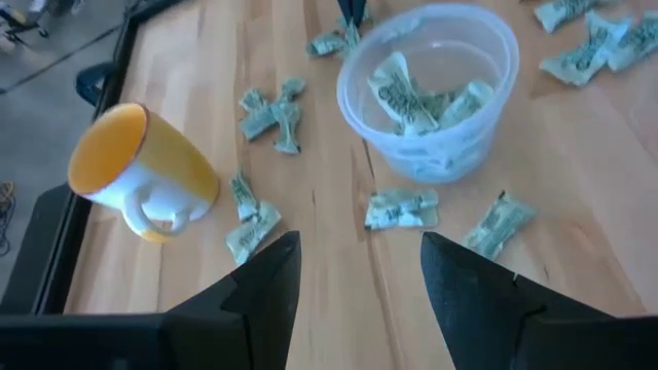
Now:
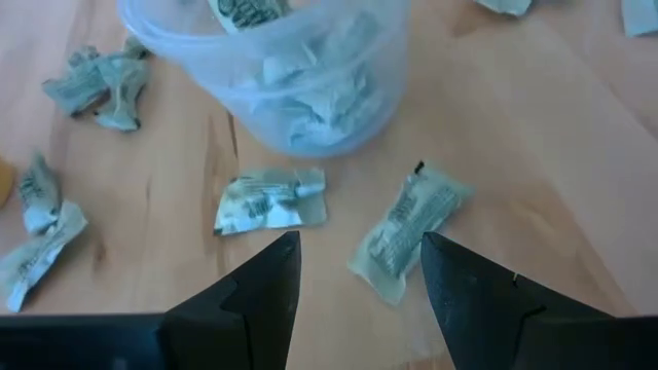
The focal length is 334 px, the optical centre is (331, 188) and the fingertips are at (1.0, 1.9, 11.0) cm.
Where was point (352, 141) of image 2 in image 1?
[456, 174]
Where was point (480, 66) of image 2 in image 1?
[549, 123]
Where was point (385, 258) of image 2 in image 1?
[479, 249]
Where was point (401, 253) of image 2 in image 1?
[489, 247]
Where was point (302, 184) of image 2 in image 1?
[424, 201]
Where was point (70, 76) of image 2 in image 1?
[252, 115]
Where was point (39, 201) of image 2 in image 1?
[247, 200]
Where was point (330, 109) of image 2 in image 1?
[446, 158]
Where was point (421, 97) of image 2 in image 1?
[505, 144]
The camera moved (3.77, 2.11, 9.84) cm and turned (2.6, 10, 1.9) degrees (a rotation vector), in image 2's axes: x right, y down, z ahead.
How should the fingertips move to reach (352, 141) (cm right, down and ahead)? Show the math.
In image 1: (456, 174)
Lens distortion: small
Corrected for the turn = (456, 174) rotated by (-2.6, -10, -1.9) degrees = (393, 187)
Disparity in y = 187 - 141 = 46 px
Pixels from centre = 187 - 188 = -1 px
Depth = (focal length · move down - pixels from centre · move ahead) / disparity = (334 · 2.11 - (-1) · 9.84) / 46 = (704.74 - (-9.84)) / 46 = 714.58 / 46 = 15.5 cm
Right of the camera = (x - centre x) · depth / focal length = (352 - 331) · 15.5 / 334 = 1.0 cm
Down from the camera = (y - centre y) · depth / focal length = (141 - 188) · 15.5 / 334 = -2.2 cm
From the fingertips = (right, down, depth) - fingertips = (1.0, -2.2, 15.5) - (1.0, 1.9, 11.0) = (0.0, -4.1, 4.5) cm
Between the fingers? no
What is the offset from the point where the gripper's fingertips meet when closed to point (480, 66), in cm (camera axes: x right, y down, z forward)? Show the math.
In image 1: (549, 123)
Lens distortion: small
Corrected for the turn = (549, 123) rotated by (-2.6, -10, -1.9) degrees = (471, 138)
Disparity in y = 138 - 66 = 72 px
Pixels from centre = 138 - 188 = -50 px
Depth = (focal length · move down - pixels from centre · move ahead) / disparity = (334 · 2.11 - (-50) · 9.84) / 72 = (704.74 - (-492)) / 72 = 1196.74 / 72 = 16.6 cm
Right of the camera = (x - centre x) · depth / focal length = (480 - 331) · 16.6 / 334 = 7.4 cm
Down from the camera = (y - centre y) · depth / focal length = (66 - 188) · 16.6 / 334 = -6.1 cm
From the fingertips = (right, down, depth) - fingertips = (7.4, -6.1, 16.6) - (1.0, 1.9, 11.0) = (6.4, -8.0, 5.6) cm
Between the fingers? no
